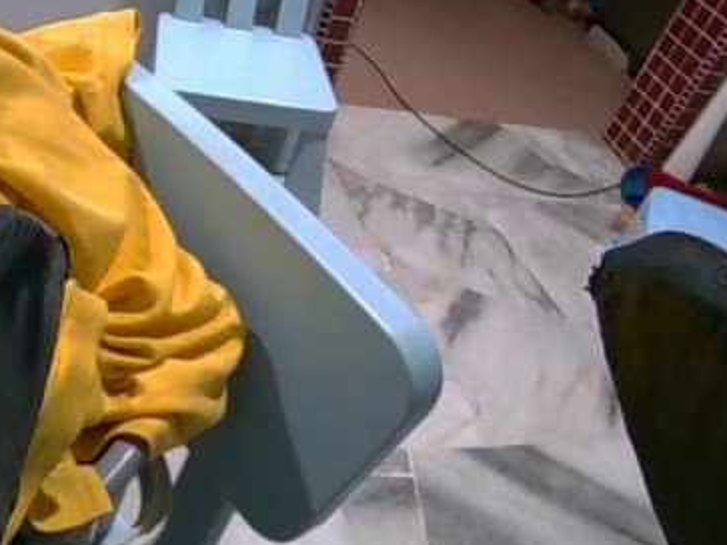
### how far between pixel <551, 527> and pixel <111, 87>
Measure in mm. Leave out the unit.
915

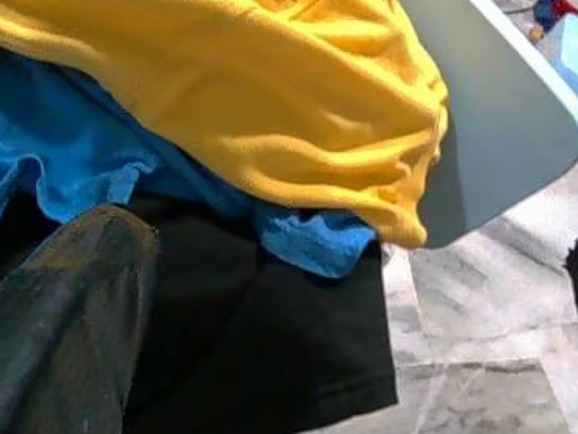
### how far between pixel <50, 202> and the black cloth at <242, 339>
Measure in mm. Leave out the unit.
103

